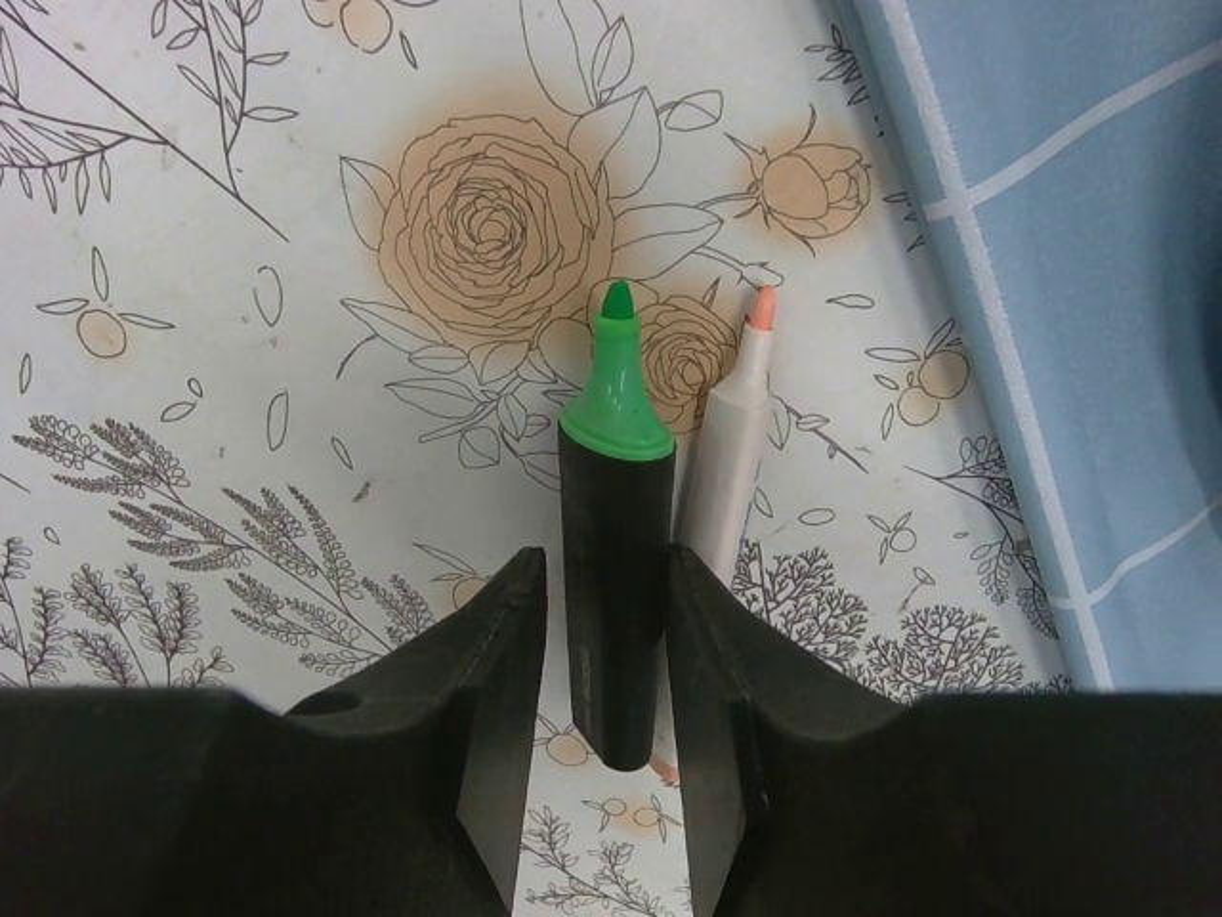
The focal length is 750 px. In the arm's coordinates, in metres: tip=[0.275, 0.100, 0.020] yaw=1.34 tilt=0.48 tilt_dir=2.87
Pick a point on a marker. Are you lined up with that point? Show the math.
Marker: pixel (617, 447)
Going straight down, the gripper lands at: (604, 563)
Error right in the picture ~ 0.002 m
Error up in the picture ~ 0.029 m
Picture right, in the arm's axes = (cos(yaw), sin(yaw)) = (cos(1.34), sin(1.34)) = (0.229, 0.973)
Picture up, in the arm's axes = (-sin(yaw), cos(yaw)) = (-0.973, 0.229)
Move = error right * picture right + error up * picture up = 0.002 * (0.229, 0.973) + 0.029 * (-0.973, 0.229) = (-0.028, 0.009) m
New position = tip + move = (0.275, 0.100) + (-0.028, 0.009) = (0.247, 0.109) m
Distance to move = sqrt((-0.028)**2 + 0.009**2) = 0.029 m
Lined up (within 0.02 m)? 0.029 >= 0.02, so no
